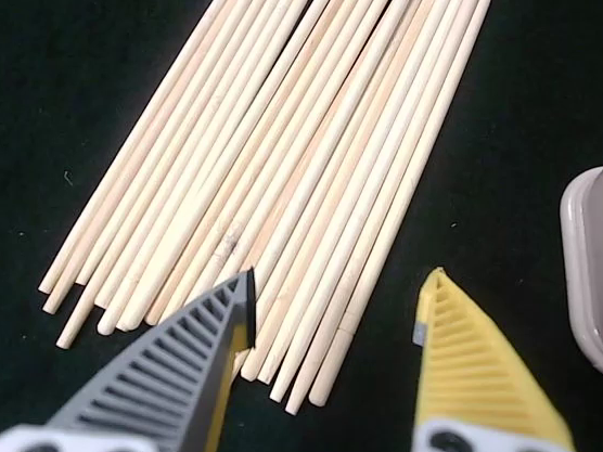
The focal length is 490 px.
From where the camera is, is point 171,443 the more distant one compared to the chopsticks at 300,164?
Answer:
No
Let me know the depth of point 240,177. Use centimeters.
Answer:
~17.9 cm
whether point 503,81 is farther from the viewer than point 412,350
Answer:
Yes
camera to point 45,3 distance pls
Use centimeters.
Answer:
~21.6 cm
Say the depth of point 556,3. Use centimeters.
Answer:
~20.2 cm
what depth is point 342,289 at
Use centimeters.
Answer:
~16.4 cm
